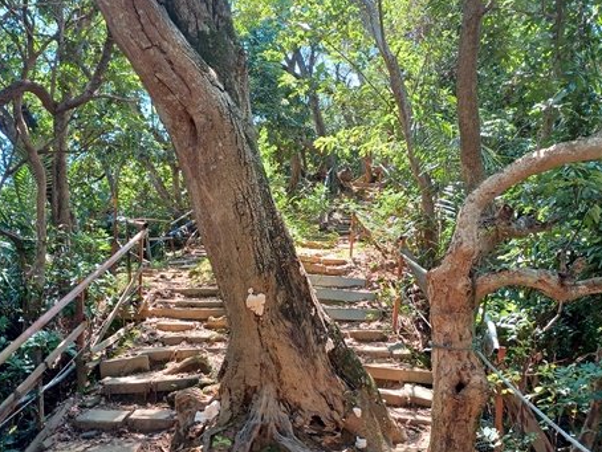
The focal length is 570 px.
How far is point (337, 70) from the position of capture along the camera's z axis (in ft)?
47.0

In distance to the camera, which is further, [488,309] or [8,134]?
[8,134]

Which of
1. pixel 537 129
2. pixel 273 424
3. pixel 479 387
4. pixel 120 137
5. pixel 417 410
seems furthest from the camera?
pixel 120 137

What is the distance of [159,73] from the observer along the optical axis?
3.15 m

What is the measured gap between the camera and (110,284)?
17.2ft

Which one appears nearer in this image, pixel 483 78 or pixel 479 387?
pixel 479 387

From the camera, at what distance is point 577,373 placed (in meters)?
2.98

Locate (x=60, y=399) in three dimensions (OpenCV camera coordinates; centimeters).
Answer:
(-187, 135, 434)

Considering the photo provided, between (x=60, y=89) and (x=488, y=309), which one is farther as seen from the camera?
(x=60, y=89)

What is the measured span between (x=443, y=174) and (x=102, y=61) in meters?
3.50

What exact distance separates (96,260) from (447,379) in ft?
14.8

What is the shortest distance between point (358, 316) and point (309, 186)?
29.3ft

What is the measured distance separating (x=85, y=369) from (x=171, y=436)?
3.70 feet

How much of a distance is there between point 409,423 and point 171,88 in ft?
9.35

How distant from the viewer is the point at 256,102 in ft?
43.4

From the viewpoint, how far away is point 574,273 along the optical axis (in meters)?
2.51

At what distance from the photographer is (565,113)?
3771 mm

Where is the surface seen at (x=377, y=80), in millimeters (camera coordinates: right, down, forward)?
(1037, -1992, 7955)

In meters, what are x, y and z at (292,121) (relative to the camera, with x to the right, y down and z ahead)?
(-0.21, -2.48, 13.69)

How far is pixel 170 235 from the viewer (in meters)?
8.47

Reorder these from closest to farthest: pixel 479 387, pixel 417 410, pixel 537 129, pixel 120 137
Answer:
pixel 479 387
pixel 417 410
pixel 537 129
pixel 120 137

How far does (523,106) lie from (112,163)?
5.26 meters

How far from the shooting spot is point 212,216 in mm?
3368
